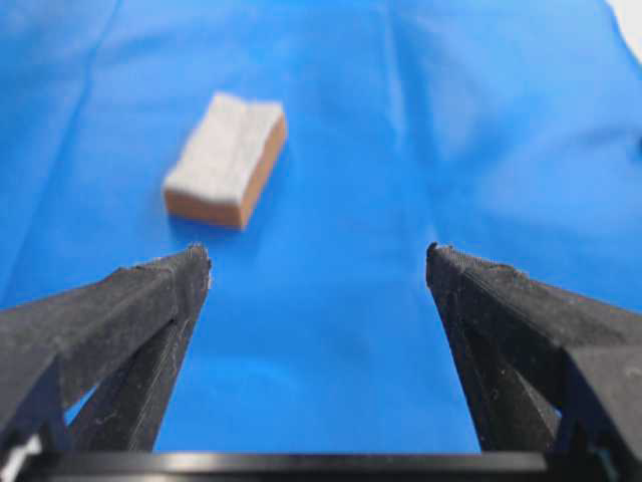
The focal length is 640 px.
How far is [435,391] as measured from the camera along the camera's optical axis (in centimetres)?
35.8

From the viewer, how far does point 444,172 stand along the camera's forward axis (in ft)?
1.59

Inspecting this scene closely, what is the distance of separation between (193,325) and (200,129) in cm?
33.3

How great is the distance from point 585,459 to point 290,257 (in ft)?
1.13

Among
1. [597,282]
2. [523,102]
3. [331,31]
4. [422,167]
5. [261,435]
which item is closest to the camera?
[261,435]

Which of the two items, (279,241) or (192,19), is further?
(192,19)

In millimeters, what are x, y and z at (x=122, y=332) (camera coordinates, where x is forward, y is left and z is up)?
(112, 33, -17)

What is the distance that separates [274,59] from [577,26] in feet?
1.01

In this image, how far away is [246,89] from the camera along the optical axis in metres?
0.55

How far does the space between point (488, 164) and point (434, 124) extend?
0.06 m

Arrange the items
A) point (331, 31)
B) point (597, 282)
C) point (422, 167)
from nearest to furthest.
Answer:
1. point (597, 282)
2. point (422, 167)
3. point (331, 31)

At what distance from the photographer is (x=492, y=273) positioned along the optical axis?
13.2 cm

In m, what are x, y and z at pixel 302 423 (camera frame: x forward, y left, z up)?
(0.344, 0.004, -0.100)

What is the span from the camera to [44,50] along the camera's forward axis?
0.58 meters

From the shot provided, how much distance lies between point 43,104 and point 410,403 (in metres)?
0.39

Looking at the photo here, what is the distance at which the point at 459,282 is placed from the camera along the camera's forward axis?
0.452ft

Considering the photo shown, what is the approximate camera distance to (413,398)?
35.5cm

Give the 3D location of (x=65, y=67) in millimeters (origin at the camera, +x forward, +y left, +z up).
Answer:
(566, 217, 150)

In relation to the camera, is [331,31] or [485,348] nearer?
[485,348]

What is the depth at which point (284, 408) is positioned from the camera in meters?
0.35

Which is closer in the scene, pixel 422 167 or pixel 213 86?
pixel 422 167

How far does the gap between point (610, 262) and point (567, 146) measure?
0.12 meters

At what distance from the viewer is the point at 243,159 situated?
451 mm
